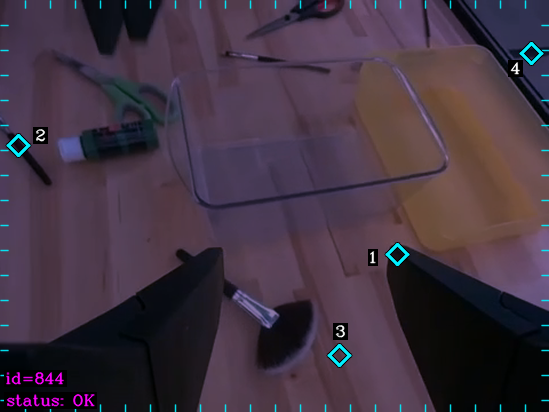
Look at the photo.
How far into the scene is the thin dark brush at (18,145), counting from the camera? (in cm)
40.7 centimeters
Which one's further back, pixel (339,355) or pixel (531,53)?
Pixel (531,53)
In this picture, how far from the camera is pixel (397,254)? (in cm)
10.1 centimeters
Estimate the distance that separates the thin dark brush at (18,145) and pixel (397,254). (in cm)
44.4 centimeters
